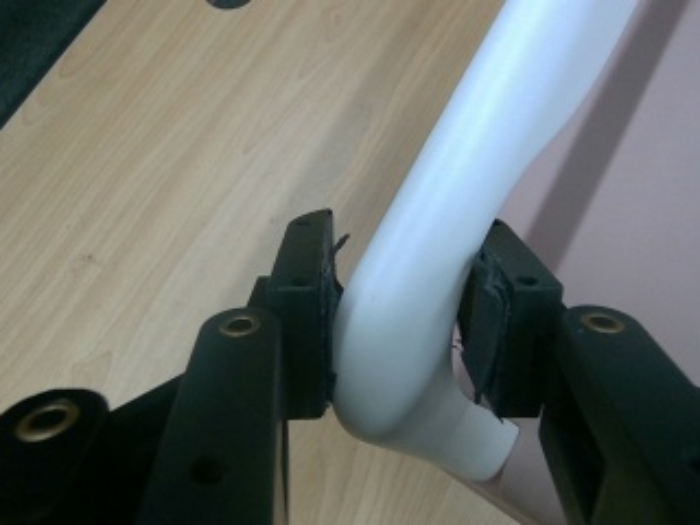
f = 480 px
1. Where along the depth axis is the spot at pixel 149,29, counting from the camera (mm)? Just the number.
401
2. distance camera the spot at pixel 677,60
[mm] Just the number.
234
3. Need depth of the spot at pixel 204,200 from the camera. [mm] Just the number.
358
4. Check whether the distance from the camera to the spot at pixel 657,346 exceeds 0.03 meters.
Yes.
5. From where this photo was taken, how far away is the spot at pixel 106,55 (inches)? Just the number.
15.6
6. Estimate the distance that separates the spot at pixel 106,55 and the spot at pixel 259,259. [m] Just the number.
0.224
